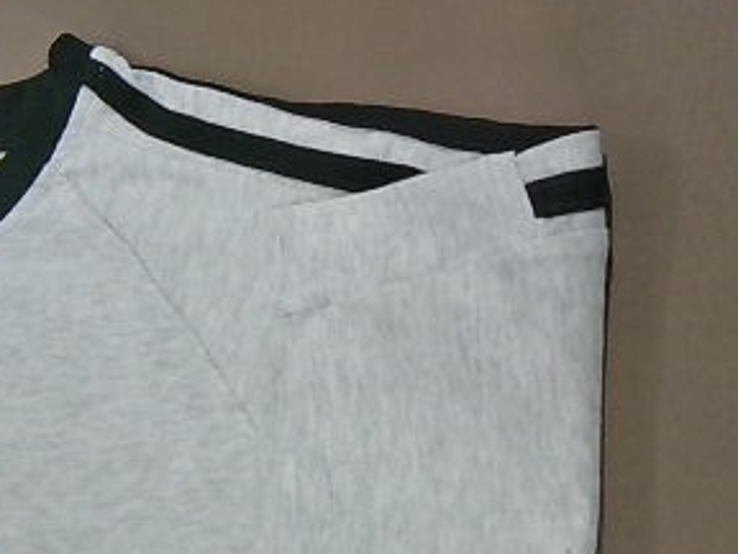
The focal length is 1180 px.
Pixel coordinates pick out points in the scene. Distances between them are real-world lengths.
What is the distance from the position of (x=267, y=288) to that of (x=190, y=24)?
0.115 metres

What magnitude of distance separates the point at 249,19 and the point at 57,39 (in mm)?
79

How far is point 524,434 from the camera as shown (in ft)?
1.067

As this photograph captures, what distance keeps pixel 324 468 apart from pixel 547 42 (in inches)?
5.73

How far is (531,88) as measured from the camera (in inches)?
14.15

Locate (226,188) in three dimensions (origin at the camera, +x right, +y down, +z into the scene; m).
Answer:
(-0.048, -0.030, 0.407)

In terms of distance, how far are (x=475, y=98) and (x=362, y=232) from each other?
55 mm

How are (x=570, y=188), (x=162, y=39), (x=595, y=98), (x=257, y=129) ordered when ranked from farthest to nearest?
(x=162, y=39), (x=257, y=129), (x=595, y=98), (x=570, y=188)

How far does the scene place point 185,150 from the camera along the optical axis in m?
0.419

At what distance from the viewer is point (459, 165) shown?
1.134ft

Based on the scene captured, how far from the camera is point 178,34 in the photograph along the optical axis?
1.453 feet

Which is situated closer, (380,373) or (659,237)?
(659,237)

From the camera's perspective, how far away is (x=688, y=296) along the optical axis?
0.318 meters

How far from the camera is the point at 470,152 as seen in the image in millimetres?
359

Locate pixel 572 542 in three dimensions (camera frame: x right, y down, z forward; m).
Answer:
(0.053, 0.069, 0.311)

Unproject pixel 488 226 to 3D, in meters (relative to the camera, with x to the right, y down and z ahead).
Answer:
(0.034, -0.014, 0.338)

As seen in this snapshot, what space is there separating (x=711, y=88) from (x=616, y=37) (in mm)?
36

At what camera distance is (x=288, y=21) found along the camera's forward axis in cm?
41.7

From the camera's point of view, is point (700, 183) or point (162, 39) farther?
point (162, 39)

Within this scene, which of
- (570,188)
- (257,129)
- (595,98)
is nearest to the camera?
(570,188)

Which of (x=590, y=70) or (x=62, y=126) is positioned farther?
(x=62, y=126)

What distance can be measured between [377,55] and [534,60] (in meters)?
0.058

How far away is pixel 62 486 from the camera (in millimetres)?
414
